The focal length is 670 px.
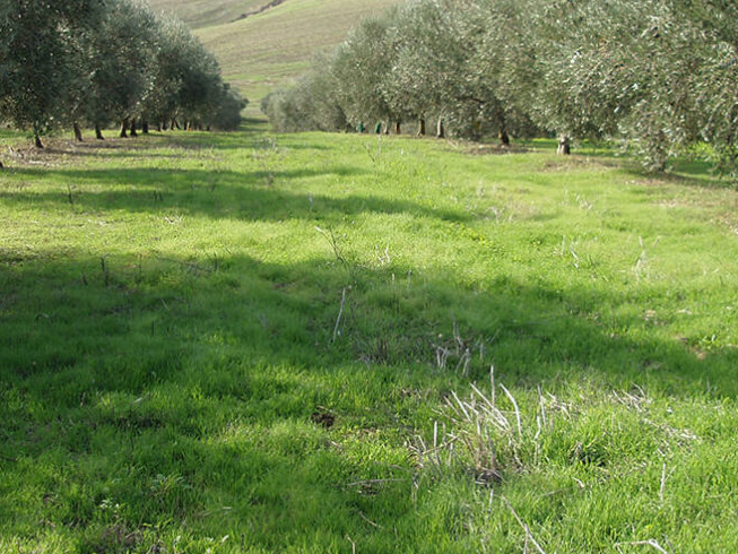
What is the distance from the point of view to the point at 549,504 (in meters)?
4.94

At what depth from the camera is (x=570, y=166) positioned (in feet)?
87.5

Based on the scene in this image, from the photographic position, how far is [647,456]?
18.3 ft

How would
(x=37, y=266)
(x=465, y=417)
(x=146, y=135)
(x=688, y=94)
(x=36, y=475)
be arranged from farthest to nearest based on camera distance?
1. (x=146, y=135)
2. (x=688, y=94)
3. (x=37, y=266)
4. (x=465, y=417)
5. (x=36, y=475)

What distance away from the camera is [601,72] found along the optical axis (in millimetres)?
17998

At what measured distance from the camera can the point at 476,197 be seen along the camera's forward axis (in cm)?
1817

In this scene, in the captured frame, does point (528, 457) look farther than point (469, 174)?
No

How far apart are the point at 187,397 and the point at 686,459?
4601 millimetres

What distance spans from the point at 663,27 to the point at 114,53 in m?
34.3

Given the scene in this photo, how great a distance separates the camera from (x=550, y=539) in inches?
178

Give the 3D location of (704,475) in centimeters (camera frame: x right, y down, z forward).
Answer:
(266, 157, 525)

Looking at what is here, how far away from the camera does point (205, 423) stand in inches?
244

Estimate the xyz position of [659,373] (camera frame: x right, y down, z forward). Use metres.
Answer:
(3.24, 1.08, 7.40)

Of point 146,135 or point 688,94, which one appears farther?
point 146,135

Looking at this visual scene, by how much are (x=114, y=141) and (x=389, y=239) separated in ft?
105

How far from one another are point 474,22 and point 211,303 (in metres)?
29.3

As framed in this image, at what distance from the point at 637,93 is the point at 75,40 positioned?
21236 millimetres

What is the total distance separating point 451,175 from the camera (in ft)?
73.7

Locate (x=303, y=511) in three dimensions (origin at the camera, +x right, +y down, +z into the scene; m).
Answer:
(-0.48, 1.72, 4.94)

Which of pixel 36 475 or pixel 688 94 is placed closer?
pixel 36 475

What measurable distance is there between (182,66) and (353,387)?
173 feet

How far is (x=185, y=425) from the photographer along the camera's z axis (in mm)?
6209

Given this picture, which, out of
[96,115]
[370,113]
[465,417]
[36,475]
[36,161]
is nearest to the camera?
[36,475]
